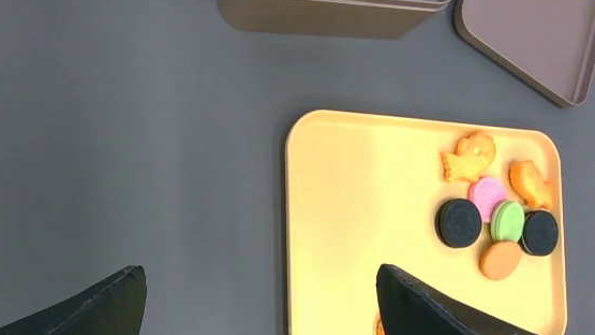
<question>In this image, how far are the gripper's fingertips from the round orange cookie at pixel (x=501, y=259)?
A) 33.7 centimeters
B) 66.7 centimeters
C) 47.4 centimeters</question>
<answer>A</answer>
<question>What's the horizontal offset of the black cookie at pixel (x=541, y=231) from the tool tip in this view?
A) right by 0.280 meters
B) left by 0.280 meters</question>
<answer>A</answer>
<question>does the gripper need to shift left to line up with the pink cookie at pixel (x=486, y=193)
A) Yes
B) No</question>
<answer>B</answer>
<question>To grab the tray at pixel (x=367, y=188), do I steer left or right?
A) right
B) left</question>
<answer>A</answer>
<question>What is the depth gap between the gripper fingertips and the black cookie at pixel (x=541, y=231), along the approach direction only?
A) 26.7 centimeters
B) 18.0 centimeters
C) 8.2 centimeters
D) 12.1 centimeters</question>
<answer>B</answer>
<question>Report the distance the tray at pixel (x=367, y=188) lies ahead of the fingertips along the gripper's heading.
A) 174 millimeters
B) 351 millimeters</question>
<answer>A</answer>
